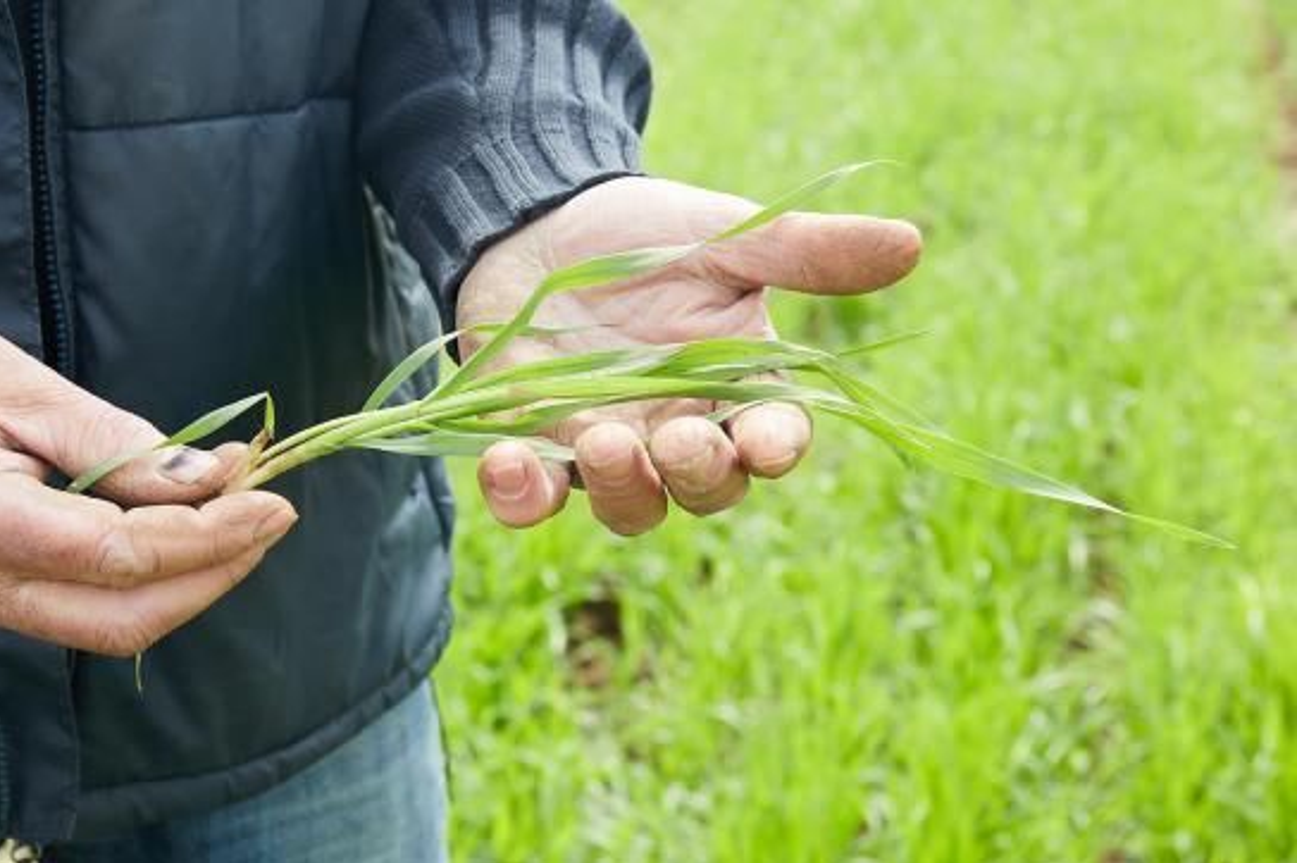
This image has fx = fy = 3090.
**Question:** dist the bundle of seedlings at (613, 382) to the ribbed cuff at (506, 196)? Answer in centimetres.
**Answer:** ~8.6 centimetres.

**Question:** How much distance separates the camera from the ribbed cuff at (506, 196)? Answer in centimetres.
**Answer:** ~91.4 centimetres.

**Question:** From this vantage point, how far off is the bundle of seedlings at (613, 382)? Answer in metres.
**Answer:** ~0.856 metres.

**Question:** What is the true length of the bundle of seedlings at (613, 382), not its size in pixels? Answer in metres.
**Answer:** ~0.326 metres.

